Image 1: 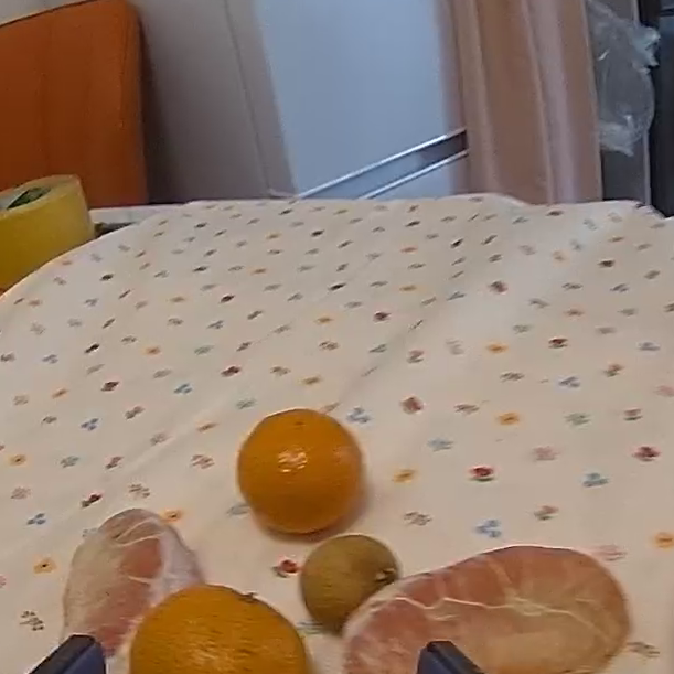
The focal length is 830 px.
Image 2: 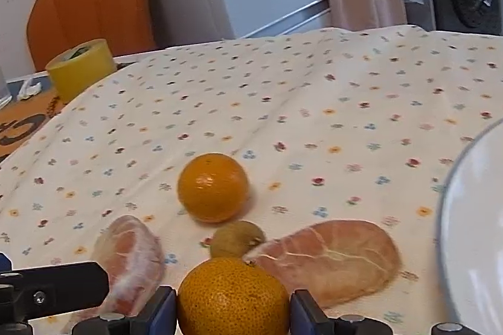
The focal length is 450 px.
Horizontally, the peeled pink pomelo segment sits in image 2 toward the right.
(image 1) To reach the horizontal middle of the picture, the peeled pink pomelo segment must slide right.
